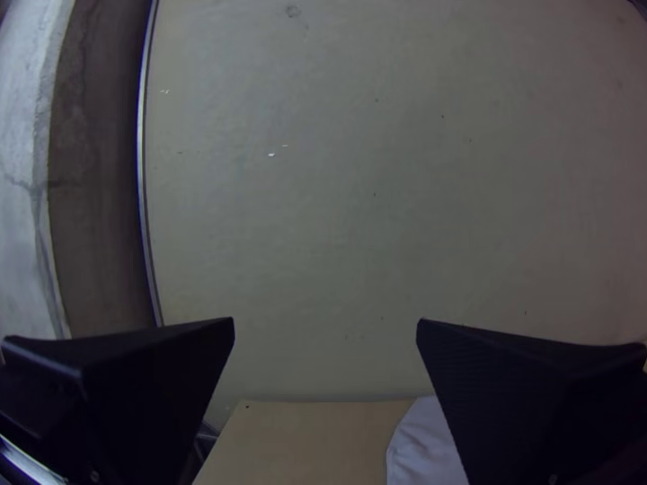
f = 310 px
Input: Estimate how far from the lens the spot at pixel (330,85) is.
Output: 49 cm
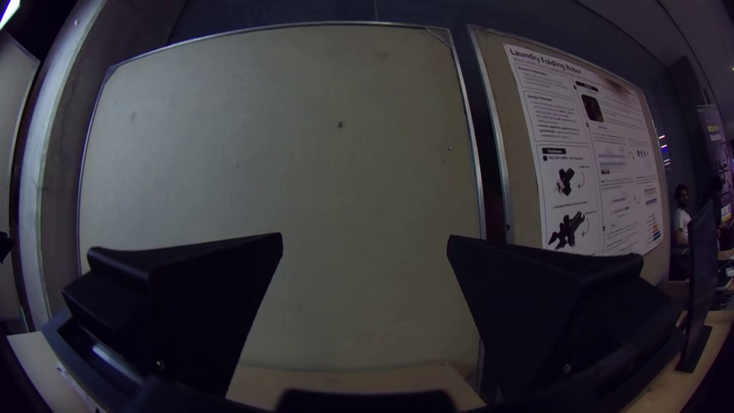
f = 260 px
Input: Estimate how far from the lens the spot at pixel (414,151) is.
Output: 70 cm
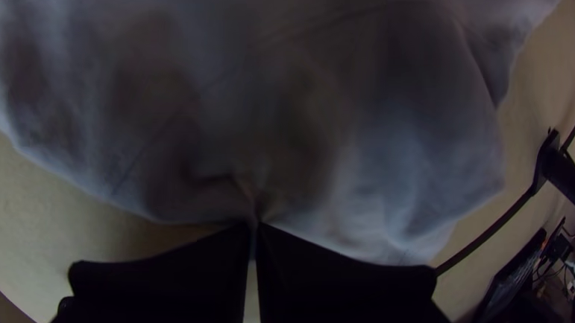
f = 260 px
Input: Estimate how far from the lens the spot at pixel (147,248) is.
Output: 11 cm
